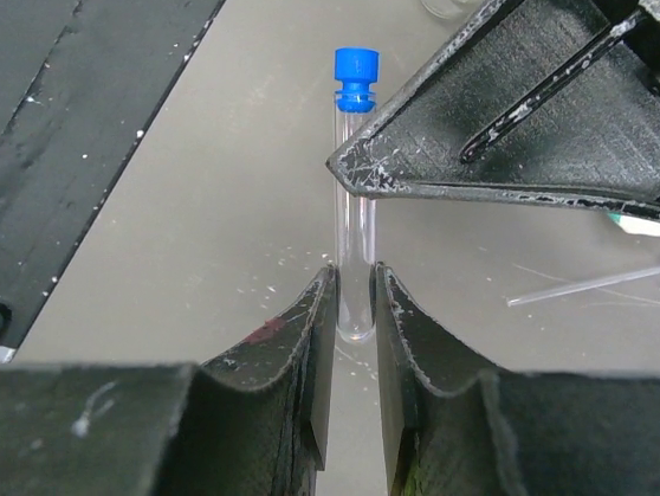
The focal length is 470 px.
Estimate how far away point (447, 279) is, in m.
0.337
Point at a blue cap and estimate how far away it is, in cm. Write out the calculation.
Pixel: (356, 64)
Opposite edges: (357, 47), (357, 111)
Apparent size = 111 - 47 = 64 px
True size ≈ 1.7 cm
Depth = focal length · true size / apparent size = 470 · 1.7 / 64 = 12.5 cm
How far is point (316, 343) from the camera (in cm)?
9.0
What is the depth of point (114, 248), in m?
0.283
